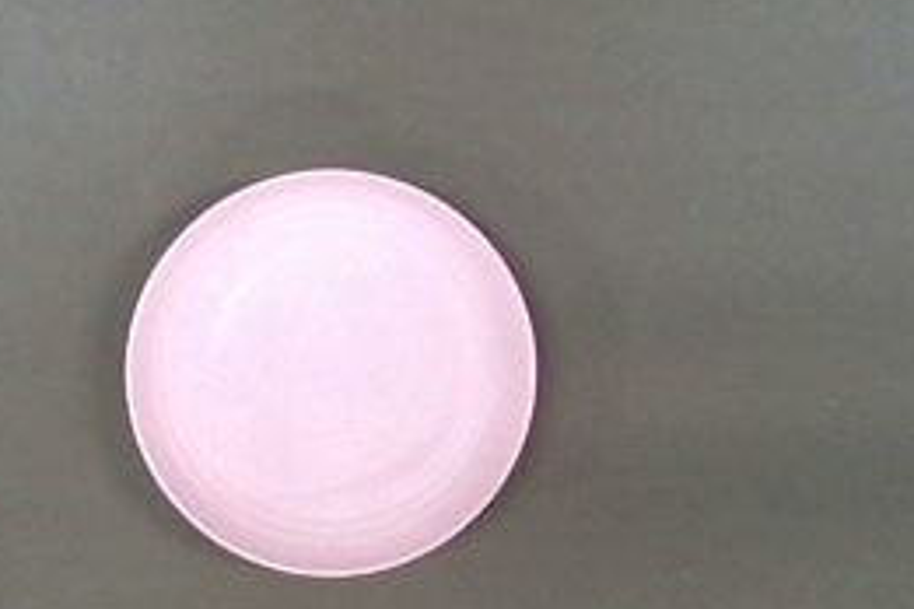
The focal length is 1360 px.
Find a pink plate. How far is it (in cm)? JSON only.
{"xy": [330, 355], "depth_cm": 67.5}
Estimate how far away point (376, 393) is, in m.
0.677
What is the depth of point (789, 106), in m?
0.668
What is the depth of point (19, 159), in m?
0.668
